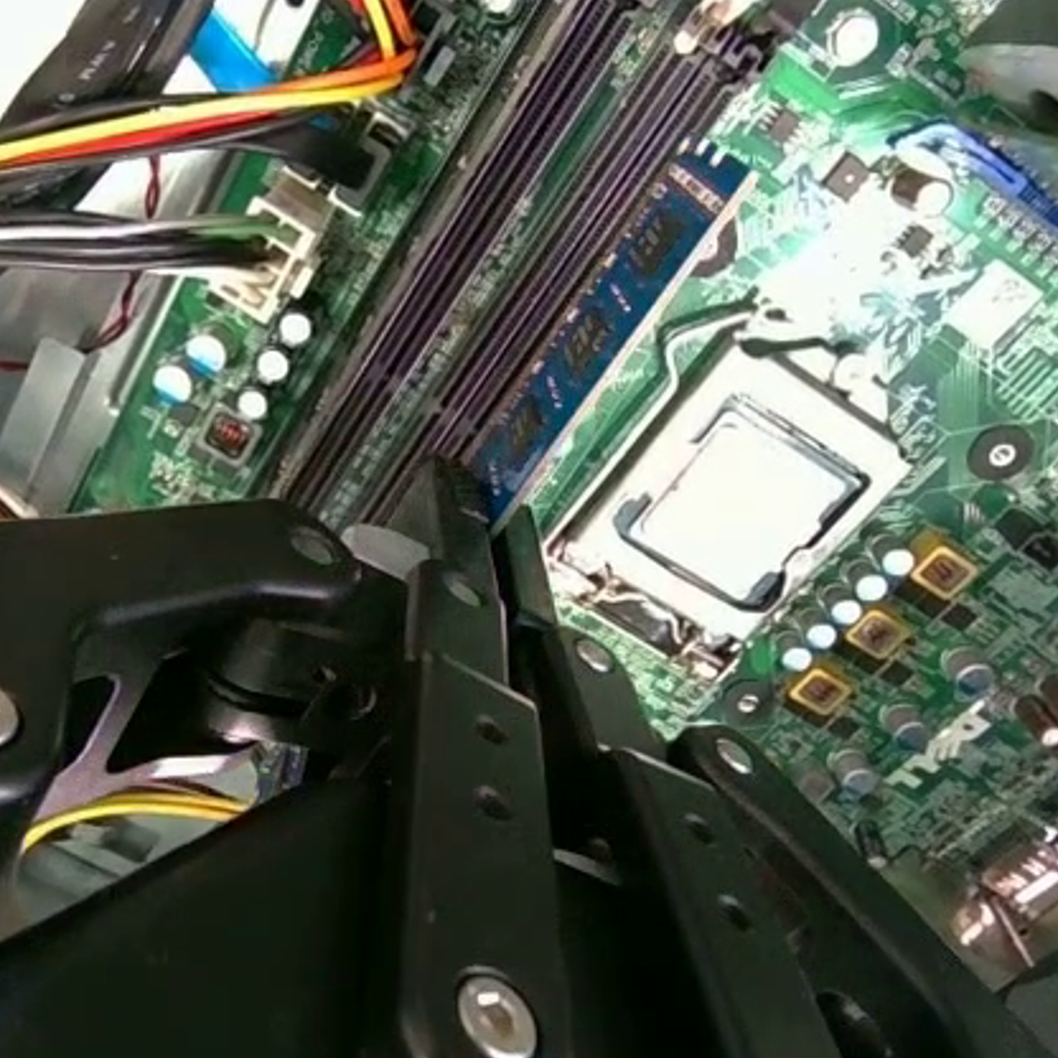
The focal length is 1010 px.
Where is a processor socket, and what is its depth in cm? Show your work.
Location: (756, 471)
Endpoints: (644, 594), (831, 389)
Size in the image = √((831 − 644)² + (594 − 389)²) = 277 px
Physical size ≈ 5.5 cm
Depth = focal length × physical size / size in the image = 1010 × 5.5 / 277 = 20.1 cm
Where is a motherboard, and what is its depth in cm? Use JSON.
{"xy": [835, 382], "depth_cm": 19.2}
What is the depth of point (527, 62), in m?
0.155
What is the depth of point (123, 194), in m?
0.201
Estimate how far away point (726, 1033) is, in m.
0.072
